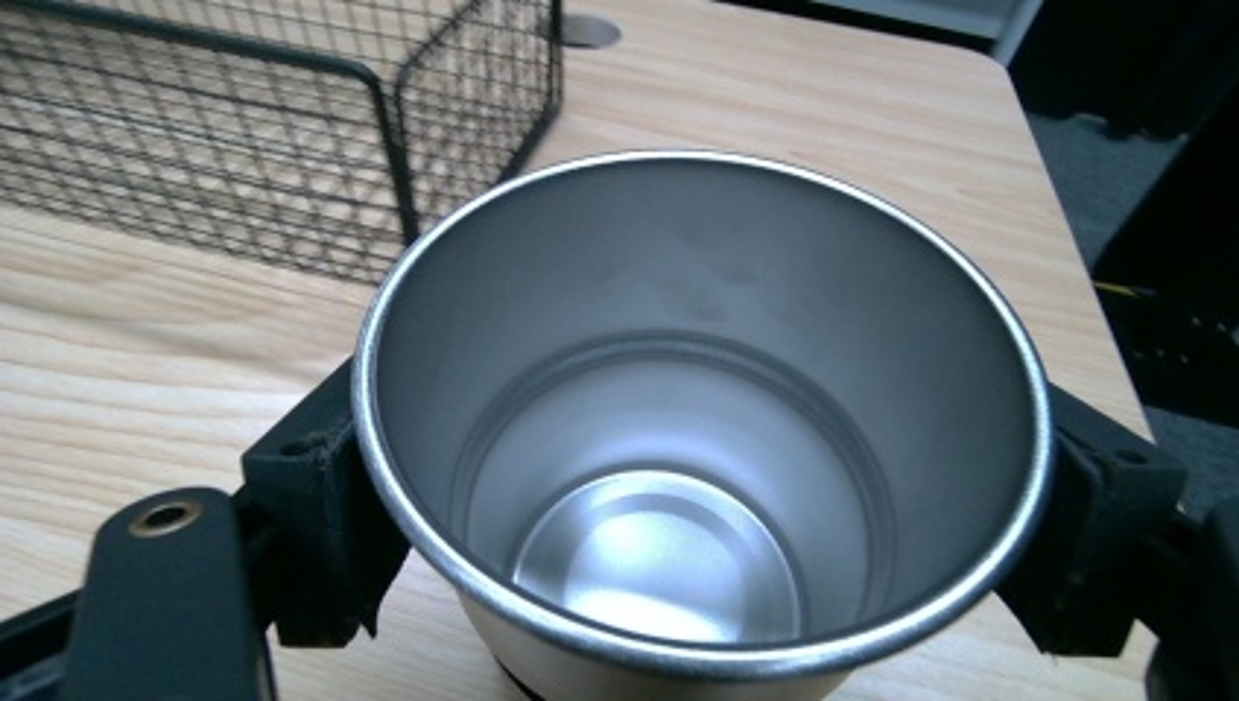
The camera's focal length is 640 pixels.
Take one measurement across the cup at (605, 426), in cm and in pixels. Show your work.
Real span ≈ 7.2 cm
Edges: (357, 426), (1050, 426)
Span in the image = 1050 - 357 = 693 px
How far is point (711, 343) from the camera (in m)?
0.113
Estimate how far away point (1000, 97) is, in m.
0.353
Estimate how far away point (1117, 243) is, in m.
1.082
